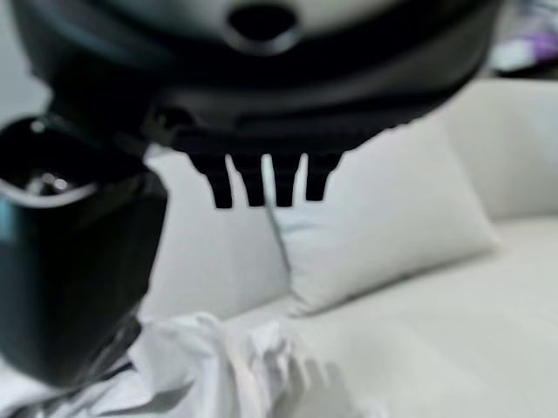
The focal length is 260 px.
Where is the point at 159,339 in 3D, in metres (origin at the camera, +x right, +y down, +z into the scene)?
(-0.099, 0.102, 0.221)

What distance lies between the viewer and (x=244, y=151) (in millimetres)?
72

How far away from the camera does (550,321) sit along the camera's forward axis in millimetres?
289

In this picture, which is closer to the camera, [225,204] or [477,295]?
[225,204]

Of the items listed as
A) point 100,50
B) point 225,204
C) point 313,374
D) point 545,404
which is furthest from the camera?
point 313,374

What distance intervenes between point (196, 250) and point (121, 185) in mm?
452

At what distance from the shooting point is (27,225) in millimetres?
47

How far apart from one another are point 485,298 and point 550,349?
0.336 ft

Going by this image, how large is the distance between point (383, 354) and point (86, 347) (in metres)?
0.330

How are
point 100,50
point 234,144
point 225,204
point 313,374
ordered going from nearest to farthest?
point 100,50 < point 234,144 < point 225,204 < point 313,374

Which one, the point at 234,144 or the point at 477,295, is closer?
the point at 234,144

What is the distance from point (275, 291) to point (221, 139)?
46.9 centimetres

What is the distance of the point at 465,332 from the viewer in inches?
12.23

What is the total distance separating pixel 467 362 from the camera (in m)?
0.274

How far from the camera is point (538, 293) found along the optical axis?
0.337m

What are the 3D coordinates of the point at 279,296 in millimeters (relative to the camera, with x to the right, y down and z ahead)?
(2, 152, 506)

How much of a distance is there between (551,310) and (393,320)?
0.176 meters

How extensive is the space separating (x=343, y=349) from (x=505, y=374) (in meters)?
0.162

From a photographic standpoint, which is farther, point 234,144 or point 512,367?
point 512,367

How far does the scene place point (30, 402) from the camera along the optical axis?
0.181 metres

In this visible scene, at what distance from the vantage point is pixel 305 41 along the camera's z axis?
0.138ft

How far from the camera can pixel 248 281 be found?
0.498m

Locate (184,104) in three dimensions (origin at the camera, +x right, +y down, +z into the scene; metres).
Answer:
(-0.018, -0.022, 0.052)
